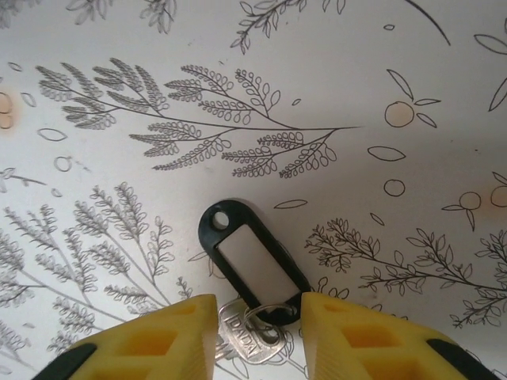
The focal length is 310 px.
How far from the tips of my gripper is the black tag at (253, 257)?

18 millimetres

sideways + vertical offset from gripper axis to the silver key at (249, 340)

left by 3 millimetres, down by 27 millimetres

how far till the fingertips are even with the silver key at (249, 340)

10 millimetres

